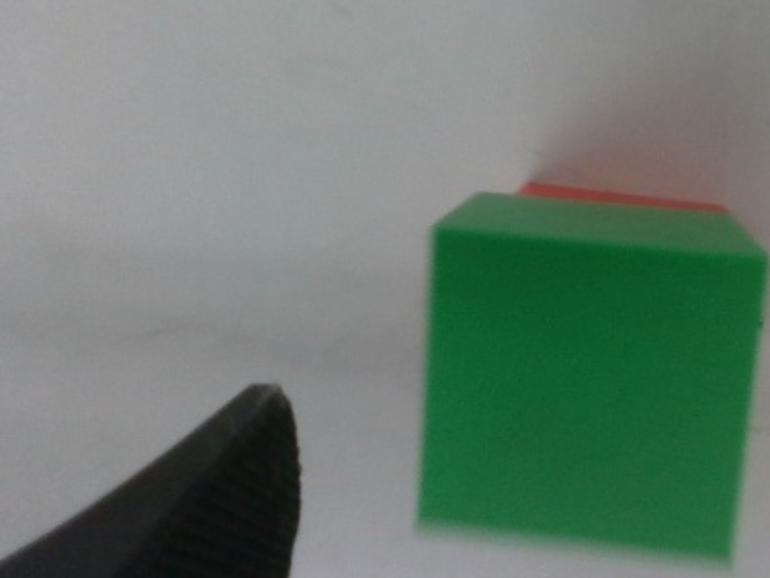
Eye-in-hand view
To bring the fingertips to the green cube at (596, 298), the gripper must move 1 centimetre right, 1 centimetre up and 3 centimetres forward.
